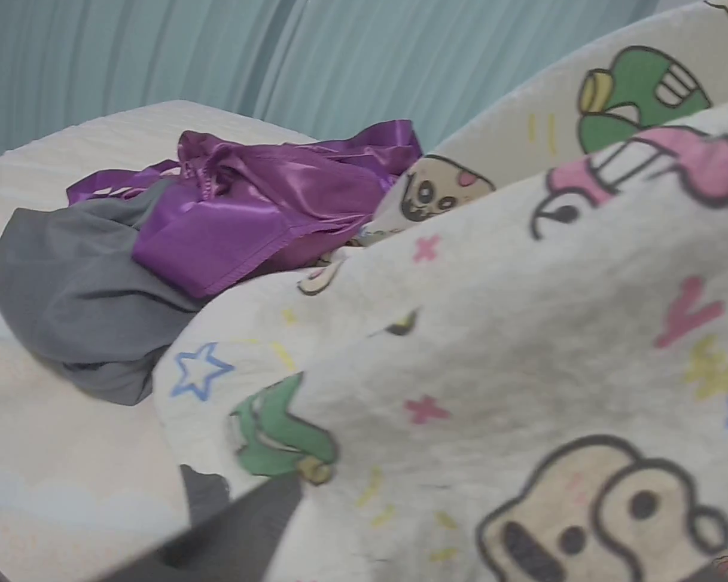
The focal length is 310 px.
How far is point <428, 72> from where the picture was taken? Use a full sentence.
The range from the camera to point <428, 72> is 49.1 in.
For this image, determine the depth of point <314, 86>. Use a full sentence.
The camera sees point <314, 86> at a depth of 47.2 in.
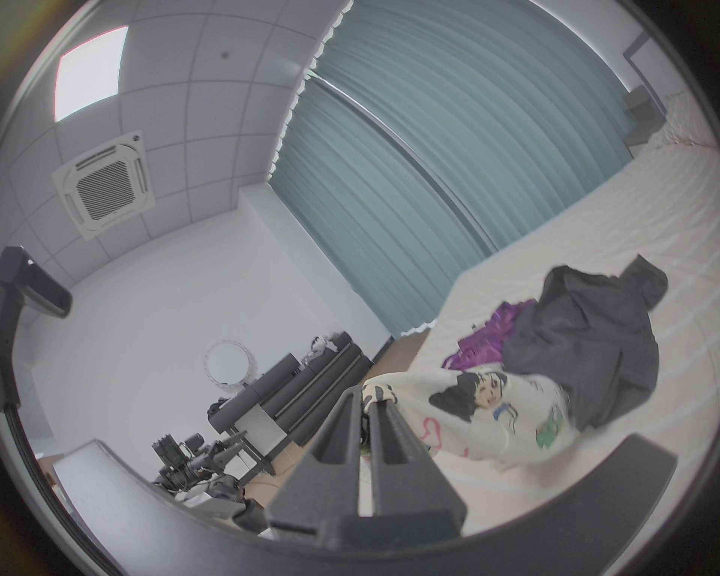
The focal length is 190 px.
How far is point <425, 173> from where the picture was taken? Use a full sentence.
The range from the camera to point <425, 173> is 53.4 in.
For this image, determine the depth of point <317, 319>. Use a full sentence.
The camera sees point <317, 319> at a depth of 97.1 in.
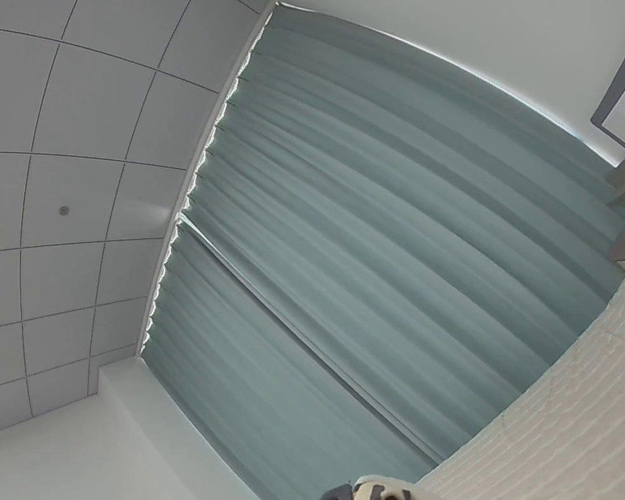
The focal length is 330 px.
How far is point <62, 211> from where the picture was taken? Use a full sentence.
The range from the camera to point <62, 211> is 73.9 in.
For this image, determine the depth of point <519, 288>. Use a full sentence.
The camera sees point <519, 288> at a depth of 54.2 in.
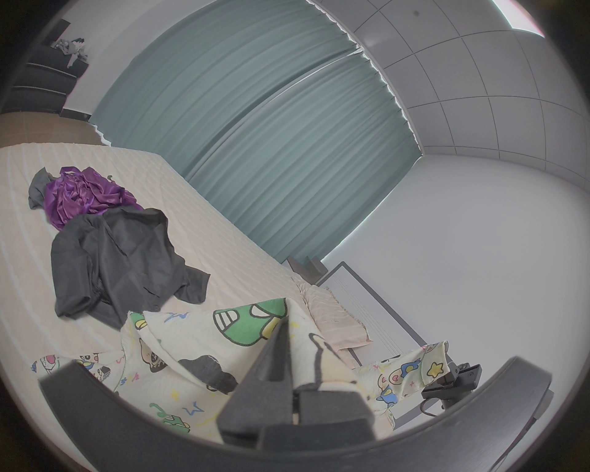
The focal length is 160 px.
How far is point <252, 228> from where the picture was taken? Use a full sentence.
The range from the camera to point <252, 228> is 64.7 in.
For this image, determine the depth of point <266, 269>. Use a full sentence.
The camera sees point <266, 269> at a depth of 43.9 in.
